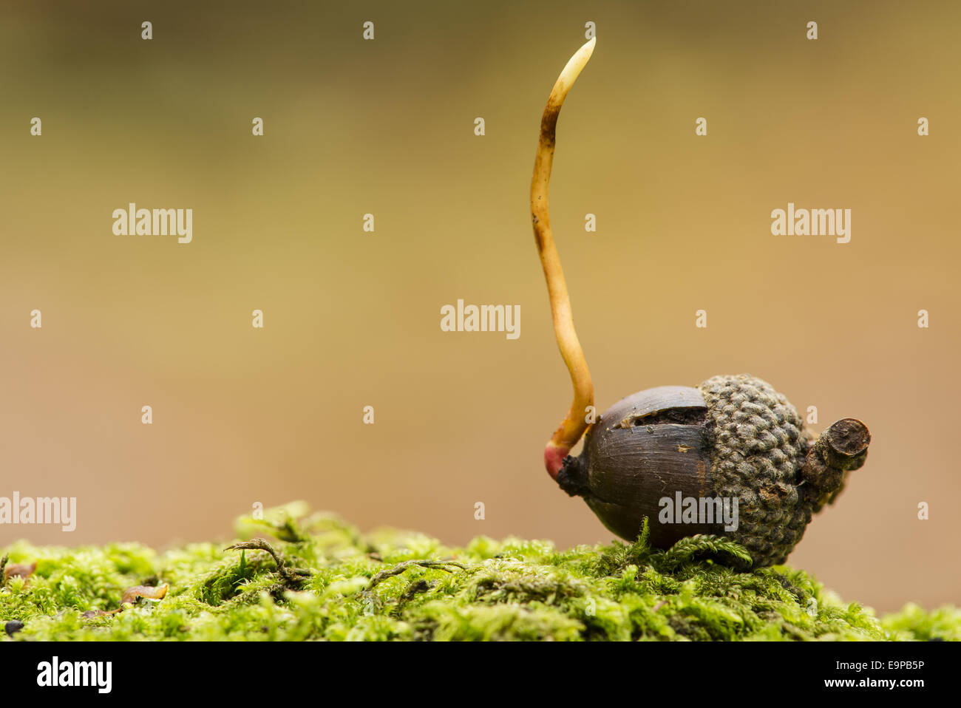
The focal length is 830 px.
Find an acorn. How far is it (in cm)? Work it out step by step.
Pixel: (684, 430)
Opposite edges: (531, 188), (784, 557)
Size in pixels = sqrt((784 - 531)^2 + (557 - 188)^2) = 447 px
Real size: about 4.2 cm
Depth = focal length * real size / size in pixels = 830 * 4.2 / 447 = 7.8 cm
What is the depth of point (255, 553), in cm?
8.6
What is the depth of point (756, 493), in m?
0.076
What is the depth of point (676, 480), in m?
0.077
